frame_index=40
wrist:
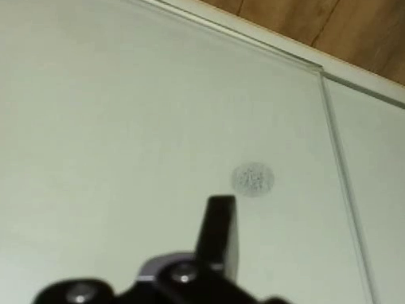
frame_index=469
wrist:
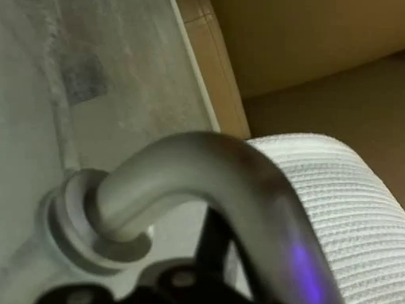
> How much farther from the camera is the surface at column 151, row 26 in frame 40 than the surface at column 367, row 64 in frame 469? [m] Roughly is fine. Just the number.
0.17
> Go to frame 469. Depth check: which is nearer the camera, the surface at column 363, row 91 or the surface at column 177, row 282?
surface at column 177, row 282
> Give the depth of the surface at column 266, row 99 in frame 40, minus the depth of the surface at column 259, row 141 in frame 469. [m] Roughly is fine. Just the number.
0.49
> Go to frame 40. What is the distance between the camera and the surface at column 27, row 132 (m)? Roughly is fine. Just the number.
0.80
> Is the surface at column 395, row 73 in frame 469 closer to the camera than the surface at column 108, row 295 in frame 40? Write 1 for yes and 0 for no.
0
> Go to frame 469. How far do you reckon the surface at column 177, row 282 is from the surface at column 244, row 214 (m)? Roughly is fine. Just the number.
0.03
